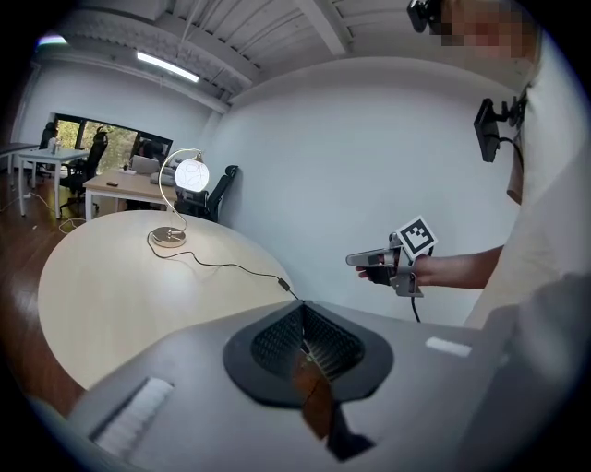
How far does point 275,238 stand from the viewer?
1.214 metres

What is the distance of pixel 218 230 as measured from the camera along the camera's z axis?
0.802 meters

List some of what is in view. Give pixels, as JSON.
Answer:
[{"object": "thin black cable", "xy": [415, 311]}]

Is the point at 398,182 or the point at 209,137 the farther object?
the point at 209,137

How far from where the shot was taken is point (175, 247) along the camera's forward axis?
470mm

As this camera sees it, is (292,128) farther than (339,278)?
Yes

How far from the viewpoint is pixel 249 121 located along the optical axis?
1.649 m

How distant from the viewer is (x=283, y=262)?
1149 millimetres

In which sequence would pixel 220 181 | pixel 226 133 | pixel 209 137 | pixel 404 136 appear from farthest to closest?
pixel 209 137 > pixel 226 133 > pixel 220 181 > pixel 404 136

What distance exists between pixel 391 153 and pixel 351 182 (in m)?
0.331

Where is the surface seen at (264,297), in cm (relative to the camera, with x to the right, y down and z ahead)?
(-12.1, 22.5, 47.5)

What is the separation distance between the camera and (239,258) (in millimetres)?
635

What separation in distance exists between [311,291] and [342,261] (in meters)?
0.330

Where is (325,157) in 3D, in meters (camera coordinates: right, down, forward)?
(0.214, -0.610, 0.989)

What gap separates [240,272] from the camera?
1.784ft

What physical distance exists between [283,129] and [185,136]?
9.628 feet

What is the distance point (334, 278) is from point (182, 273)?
0.844 m

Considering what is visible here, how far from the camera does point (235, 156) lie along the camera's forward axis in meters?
1.745
